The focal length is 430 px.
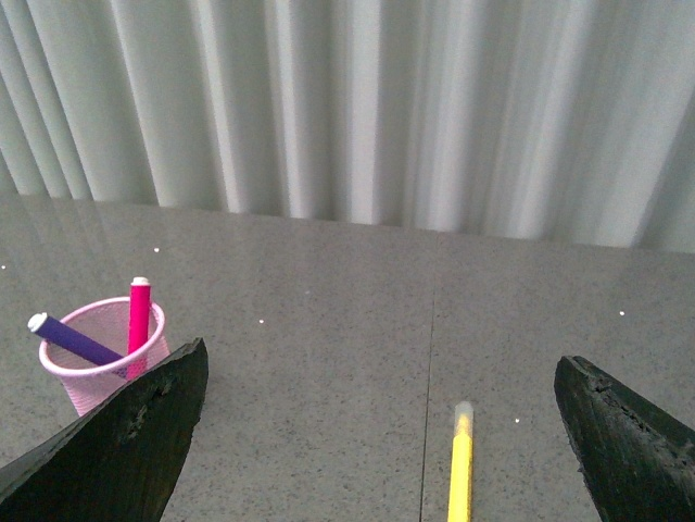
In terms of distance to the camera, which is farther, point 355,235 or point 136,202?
point 136,202

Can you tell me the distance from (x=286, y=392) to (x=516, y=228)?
44.9 centimetres

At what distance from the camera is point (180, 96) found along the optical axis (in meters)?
0.679

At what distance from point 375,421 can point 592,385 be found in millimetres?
301

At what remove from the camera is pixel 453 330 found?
1.536ft

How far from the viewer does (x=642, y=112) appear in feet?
1.810

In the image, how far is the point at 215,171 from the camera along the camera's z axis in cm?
76.0

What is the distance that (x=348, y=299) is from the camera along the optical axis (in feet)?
1.692

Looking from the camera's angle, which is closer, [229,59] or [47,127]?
[229,59]

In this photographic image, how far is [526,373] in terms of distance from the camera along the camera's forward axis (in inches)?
16.29

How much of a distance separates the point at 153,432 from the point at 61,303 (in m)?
0.534

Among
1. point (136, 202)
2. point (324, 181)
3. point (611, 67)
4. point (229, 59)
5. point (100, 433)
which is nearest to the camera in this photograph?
point (100, 433)

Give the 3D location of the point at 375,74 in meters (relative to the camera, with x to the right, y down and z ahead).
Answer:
(0.038, -0.260, 0.586)

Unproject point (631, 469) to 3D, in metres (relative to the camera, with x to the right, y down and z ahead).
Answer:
(0.050, 0.036, 0.076)

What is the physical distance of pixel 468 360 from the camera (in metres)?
0.429

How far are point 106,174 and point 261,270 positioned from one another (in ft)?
1.312

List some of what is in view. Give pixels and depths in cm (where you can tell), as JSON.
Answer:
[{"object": "pink pen", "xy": [137, 314], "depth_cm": 33.0}, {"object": "purple pen", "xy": [72, 339], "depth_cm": 31.0}, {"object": "cup", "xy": [93, 370]}]

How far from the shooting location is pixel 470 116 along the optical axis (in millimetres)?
598
